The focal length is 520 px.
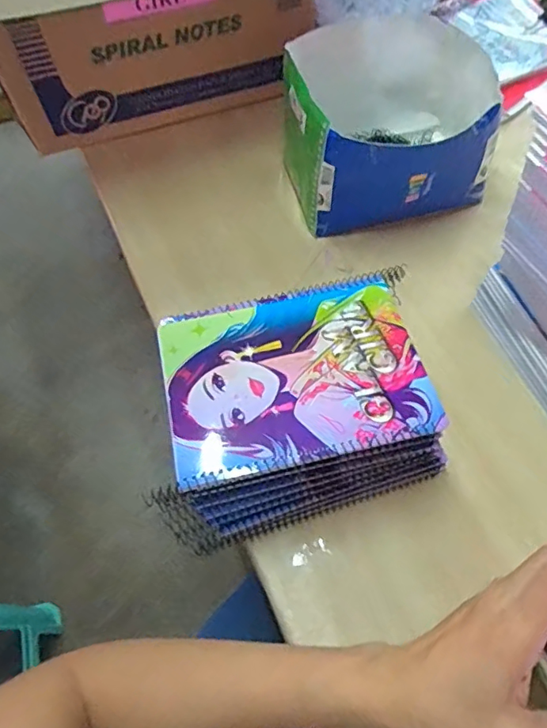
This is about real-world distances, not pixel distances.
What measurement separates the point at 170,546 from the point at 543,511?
3.630 ft

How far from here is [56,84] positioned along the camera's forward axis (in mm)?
707

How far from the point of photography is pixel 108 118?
0.77 meters

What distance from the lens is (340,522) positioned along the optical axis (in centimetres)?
45.1

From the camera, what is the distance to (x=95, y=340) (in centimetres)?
184.6

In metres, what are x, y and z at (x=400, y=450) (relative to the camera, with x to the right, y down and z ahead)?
(0.099, 0.069, 0.402)

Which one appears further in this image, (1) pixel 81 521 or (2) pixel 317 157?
(1) pixel 81 521

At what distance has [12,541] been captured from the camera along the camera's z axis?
1512 mm

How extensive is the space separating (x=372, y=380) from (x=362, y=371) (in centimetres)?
1.2

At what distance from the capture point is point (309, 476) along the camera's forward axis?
0.40 metres

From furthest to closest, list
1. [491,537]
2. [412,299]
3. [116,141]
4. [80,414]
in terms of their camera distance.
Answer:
1. [80,414]
2. [116,141]
3. [412,299]
4. [491,537]

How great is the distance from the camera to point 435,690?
0.865 feet

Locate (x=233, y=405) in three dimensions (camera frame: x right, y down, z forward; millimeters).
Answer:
(-29, 32, 399)

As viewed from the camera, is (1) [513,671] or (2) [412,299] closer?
(1) [513,671]

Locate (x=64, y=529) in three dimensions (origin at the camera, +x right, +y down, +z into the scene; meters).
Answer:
(-0.592, 0.477, 1.502)

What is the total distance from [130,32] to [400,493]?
649 mm

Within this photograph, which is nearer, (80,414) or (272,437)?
(272,437)

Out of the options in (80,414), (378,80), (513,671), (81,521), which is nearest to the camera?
(513,671)

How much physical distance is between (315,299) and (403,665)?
11.10 inches

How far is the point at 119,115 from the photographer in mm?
775

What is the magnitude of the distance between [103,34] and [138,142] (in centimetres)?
13.9

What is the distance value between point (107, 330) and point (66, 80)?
1.24 m

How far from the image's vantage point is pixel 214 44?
2.426ft
